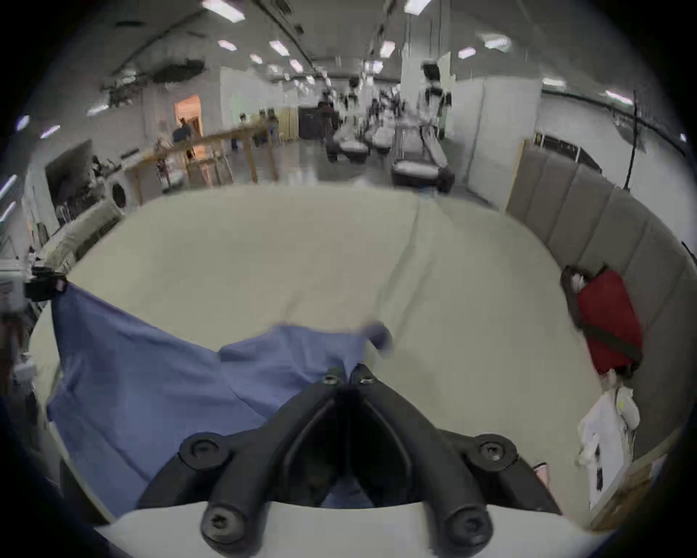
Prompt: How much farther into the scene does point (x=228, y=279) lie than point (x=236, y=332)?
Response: 8.6 centimetres.

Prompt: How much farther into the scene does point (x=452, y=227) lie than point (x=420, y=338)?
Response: 28.9 centimetres.

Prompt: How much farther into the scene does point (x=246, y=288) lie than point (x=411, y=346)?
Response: 7.0 centimetres.

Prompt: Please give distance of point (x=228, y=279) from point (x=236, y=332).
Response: 13.5 centimetres.

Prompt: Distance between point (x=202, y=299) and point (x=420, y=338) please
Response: 38.3 centimetres.

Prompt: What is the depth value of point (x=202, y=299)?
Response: 32.0 centimetres.

